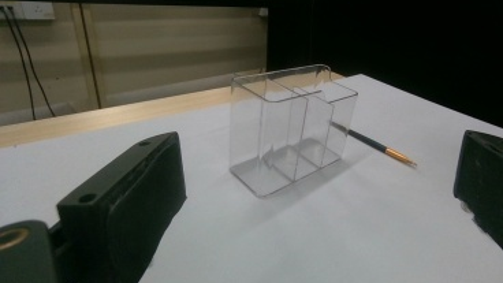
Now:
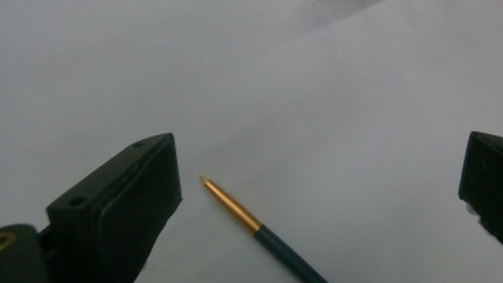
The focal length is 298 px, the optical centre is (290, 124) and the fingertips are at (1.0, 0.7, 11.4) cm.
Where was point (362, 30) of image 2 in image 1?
[303, 214]
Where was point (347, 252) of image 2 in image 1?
out of view
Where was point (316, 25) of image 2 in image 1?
[265, 217]
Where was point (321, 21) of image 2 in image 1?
[269, 213]
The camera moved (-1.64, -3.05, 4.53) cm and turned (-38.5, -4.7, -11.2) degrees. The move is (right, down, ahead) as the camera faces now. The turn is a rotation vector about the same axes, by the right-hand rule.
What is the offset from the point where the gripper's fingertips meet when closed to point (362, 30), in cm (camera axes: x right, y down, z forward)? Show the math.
Match in image 1: (303, 214)
Lens distortion: small
With the camera's turn undone = (303, 214) rotated by (38.5, 4.7, 11.2) degrees = (331, 10)
Shift in x = 331 − 362 = -31 px
Pixels from centre = 331 − 290 = 41 px
Depth = (focal length × move right − pixels from centre × move ahead) ÷ shift = (298 × (-1.64) − 41 × 4.53) ÷ (-31) = (-488.72 − 185.73) ÷ (-31) = -674.45 ÷ (-31) = 21.8 cm
Right of the camera = (x − centre x) × depth ÷ focal length = (362 − 290) × 21.8 ÷ 298 = 5.3 cm
Down from the camera = (y − centre y) × depth ÷ focal length = (30 − 124) × 21.8 ÷ 298 = -6.9 cm
From the fingertips = (right, down, depth) − fingertips = (5.3, -6.9, 21.8) − (1.0, 0.7, 11.4) = (4.3, -7.6, 10.4) cm
Between the fingers? no
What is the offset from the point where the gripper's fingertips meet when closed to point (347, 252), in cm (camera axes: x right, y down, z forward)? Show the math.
Match in image 1: out of view, so can't triangulate
Depth by eye ≈ 15.7 cm
Right of the camera = (x − centre x) × depth ÷ focal length = (347 − 290) × 15.7 ÷ 298 = 3.0 cm
Down from the camera = (y − centre y) × depth ÷ focal length = (252 − 124) × 15.7 ÷ 298 = 6.7 cm
From the fingertips = (right, down, depth) − fingertips = (3.0, 6.7, 15.7) − (1.0, 0.7, 11.4) = (2.0, 6.0, 4.3) cm
Between the fingers? no
